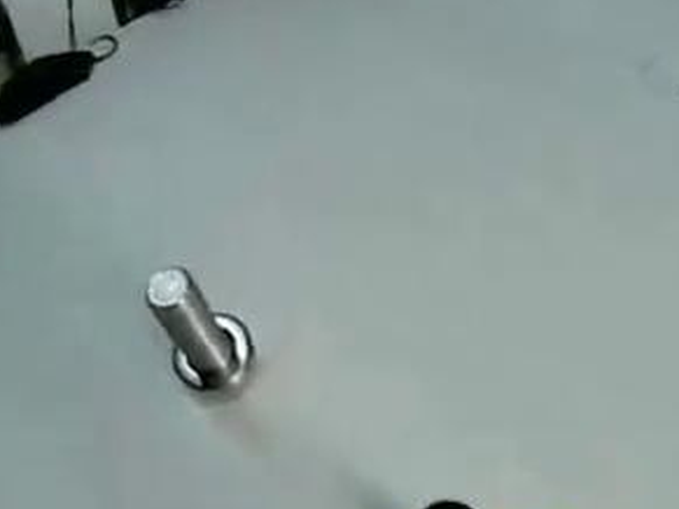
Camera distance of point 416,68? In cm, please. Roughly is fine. Estimated at 35 centimetres.
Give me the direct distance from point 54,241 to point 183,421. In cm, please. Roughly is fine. It's about 16 centimetres.
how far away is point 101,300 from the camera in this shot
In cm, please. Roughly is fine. I'd estimate 25 centimetres.
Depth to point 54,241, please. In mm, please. 279 millimetres.
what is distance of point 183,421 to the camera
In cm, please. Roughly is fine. I'd say 20 centimetres.
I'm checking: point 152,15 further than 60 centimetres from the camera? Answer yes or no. no
